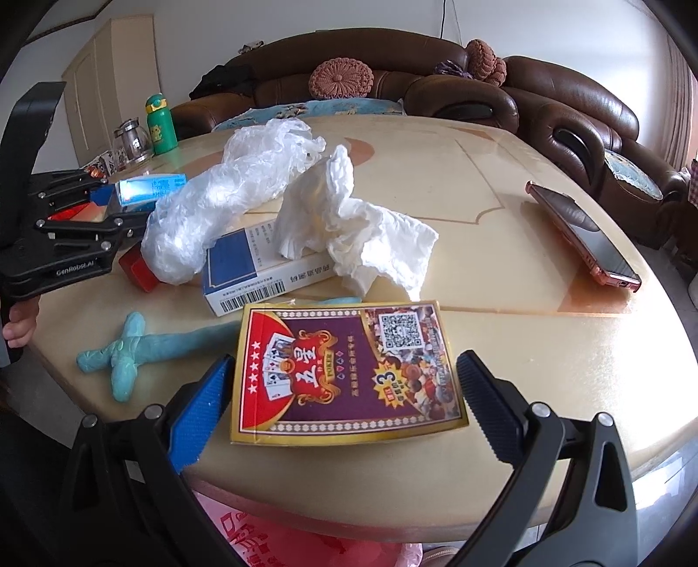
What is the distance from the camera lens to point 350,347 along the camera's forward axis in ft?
0.352

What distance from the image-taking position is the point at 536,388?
0.107 m

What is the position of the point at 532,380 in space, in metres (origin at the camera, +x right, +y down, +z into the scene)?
(0.096, 0.053, 0.111)

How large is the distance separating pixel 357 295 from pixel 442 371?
69mm

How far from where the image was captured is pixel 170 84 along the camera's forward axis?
1590 millimetres

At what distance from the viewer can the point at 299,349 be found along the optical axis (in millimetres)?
105

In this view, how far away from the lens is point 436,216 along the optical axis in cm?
22.5

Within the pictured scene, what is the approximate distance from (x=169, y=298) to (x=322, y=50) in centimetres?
174.4

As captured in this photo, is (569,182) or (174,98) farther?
(174,98)

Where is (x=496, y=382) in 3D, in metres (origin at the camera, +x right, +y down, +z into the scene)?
(0.051, 0.035, 0.078)

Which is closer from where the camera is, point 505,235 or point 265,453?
point 265,453

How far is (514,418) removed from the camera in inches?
2.39

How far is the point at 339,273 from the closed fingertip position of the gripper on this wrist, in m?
0.046

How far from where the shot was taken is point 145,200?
154 millimetres

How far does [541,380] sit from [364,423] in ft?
0.329

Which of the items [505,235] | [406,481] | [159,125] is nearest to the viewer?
[406,481]

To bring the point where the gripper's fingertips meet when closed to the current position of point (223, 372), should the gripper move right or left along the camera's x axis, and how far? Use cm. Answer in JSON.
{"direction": "left", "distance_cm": 5.1}

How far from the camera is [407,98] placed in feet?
3.375

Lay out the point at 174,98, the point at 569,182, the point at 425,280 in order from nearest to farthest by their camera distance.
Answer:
1. the point at 425,280
2. the point at 569,182
3. the point at 174,98

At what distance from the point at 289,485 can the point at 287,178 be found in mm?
193

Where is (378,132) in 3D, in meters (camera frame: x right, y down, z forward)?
(0.055, -0.286, 0.460)

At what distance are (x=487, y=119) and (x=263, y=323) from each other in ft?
3.808

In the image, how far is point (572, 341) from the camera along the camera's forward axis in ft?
0.402

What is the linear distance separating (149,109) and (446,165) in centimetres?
82.6

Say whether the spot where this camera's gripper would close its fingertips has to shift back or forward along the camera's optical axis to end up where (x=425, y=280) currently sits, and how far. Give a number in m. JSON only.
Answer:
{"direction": "forward", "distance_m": 0.039}

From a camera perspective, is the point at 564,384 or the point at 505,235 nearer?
the point at 564,384

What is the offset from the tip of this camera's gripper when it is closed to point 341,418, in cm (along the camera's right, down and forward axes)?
(-0.4, 1.3, -4.2)
